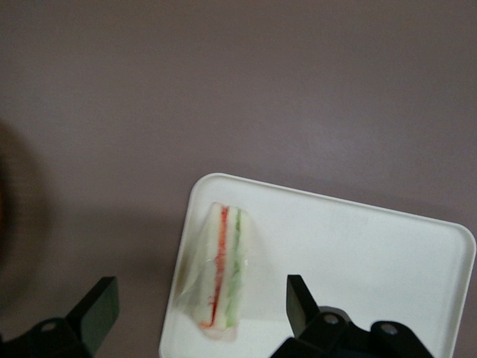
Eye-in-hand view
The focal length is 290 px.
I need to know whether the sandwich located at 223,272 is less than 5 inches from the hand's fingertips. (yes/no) no
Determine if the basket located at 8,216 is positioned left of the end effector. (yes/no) yes
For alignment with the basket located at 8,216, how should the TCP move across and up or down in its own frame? 11.2 inches left, 1.0 inches down
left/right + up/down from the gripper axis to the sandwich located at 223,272 0.4 inches left, 3.8 inches down
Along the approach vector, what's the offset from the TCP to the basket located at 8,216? approximately 8.1 inches
